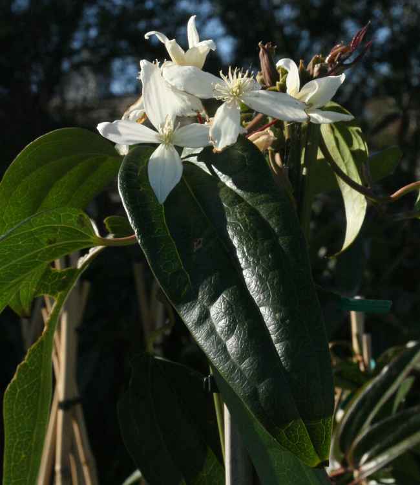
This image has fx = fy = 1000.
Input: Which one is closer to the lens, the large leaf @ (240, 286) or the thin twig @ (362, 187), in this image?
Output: large leaf
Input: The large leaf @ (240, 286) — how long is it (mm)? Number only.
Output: 116
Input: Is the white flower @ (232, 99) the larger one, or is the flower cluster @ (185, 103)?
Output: flower cluster
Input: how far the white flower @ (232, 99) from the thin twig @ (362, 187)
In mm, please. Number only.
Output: 65
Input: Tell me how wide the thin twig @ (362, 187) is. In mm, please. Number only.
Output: 3
